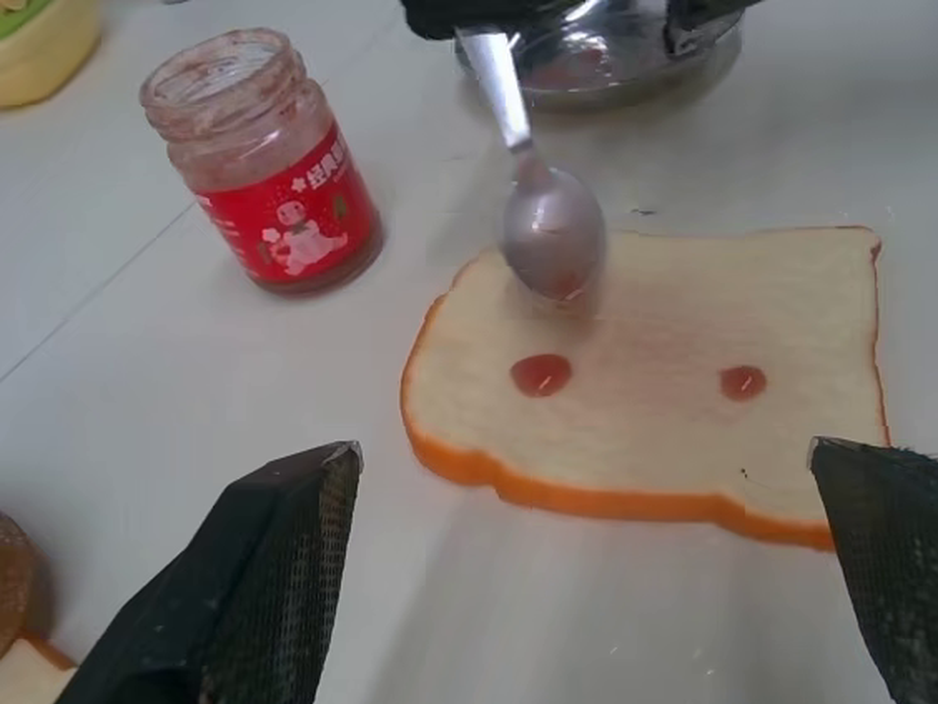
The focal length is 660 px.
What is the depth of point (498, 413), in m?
0.19
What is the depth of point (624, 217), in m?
0.25
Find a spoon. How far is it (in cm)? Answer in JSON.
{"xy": [539, 217], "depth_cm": 17.6}
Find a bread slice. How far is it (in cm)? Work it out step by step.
Position in the image: (667, 391)
Opposite edges: (401, 402), (880, 388)
Apparent size = sqrt((880 - 401)**2 + (402 - 388)**2) = 479 px
Actual size ~ 13.4 cm
Distance = focal length * actual size / apparent size = 660 * 13.4 / 479 = 18.5 cm
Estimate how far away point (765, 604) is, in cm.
15.3
